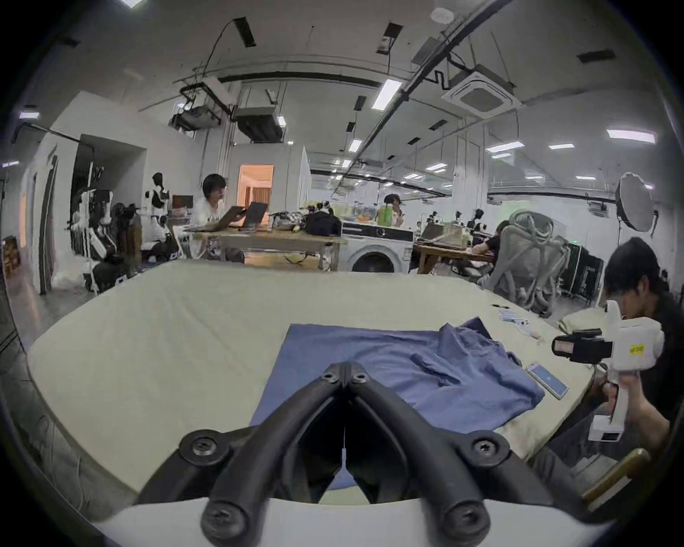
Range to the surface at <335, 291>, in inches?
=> 33.5 inches from the camera.
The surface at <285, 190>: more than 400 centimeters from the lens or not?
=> yes
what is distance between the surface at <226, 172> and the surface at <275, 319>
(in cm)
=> I'd say 651.2 centimeters.
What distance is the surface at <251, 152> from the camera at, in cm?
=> Estimated at 515.5 centimeters.
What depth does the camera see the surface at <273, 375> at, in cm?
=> The camera is 33.8 centimeters from the surface at <273, 375>.
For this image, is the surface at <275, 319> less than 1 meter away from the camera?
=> yes
